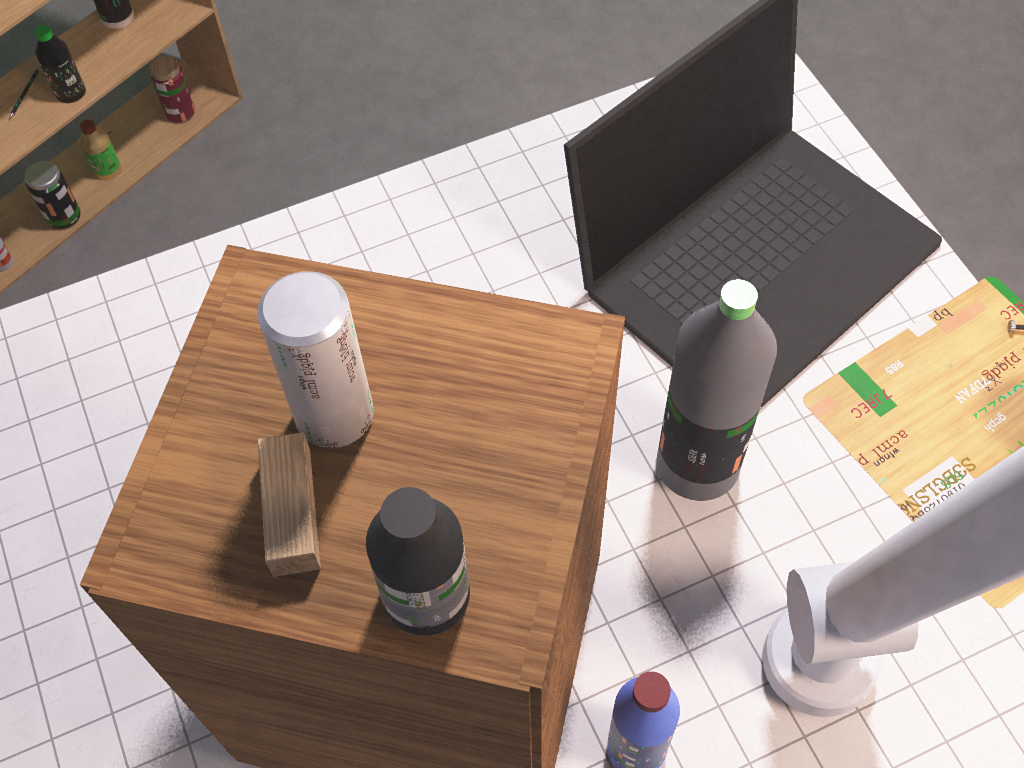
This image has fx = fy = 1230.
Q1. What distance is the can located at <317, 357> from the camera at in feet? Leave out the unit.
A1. 2.3

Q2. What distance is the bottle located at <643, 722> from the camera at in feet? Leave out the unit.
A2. 3.3

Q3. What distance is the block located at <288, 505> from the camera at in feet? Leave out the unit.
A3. 2.5

